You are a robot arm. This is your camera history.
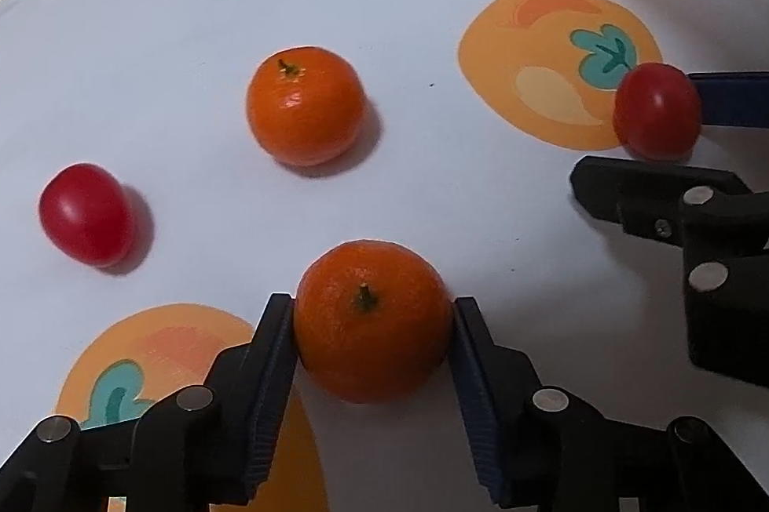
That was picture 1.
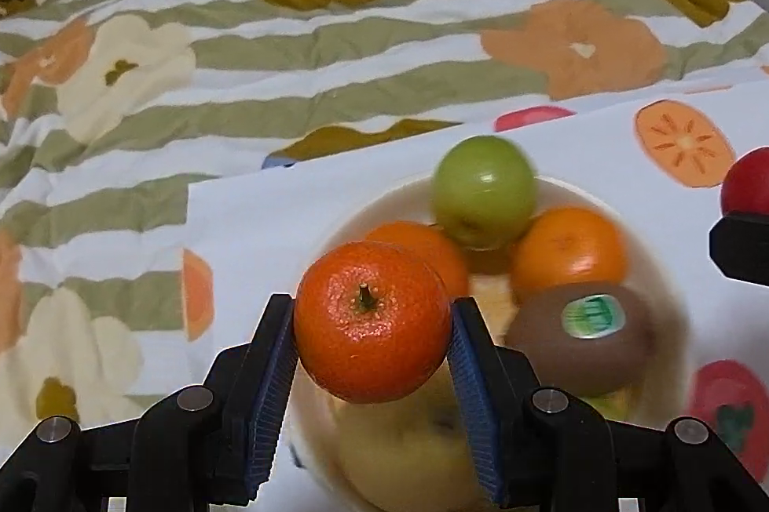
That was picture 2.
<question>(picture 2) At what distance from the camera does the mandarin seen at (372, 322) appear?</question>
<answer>9.9 cm</answer>
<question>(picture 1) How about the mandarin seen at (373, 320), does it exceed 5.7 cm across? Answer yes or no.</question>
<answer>No</answer>
